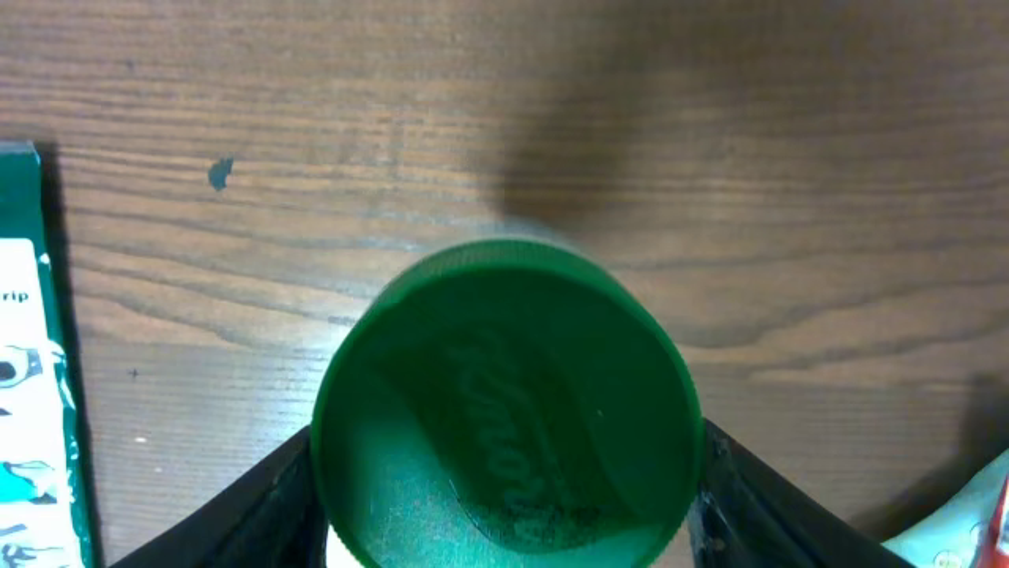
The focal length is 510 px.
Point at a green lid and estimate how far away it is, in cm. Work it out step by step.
Pixel: (506, 420)
Edge pixels: (315, 404), (697, 402)
Apparent span = √((697 - 315)² + (404 - 402)²) = 382 px
Actual span ≈ 6.4 cm
Depth = focal length · actual span / apparent span = 510 · 6.4 / 382 = 8.5 cm
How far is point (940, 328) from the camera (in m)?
0.225
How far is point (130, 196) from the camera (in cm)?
24.3
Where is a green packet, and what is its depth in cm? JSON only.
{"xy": [43, 499], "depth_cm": 25.9}
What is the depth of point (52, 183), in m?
0.244
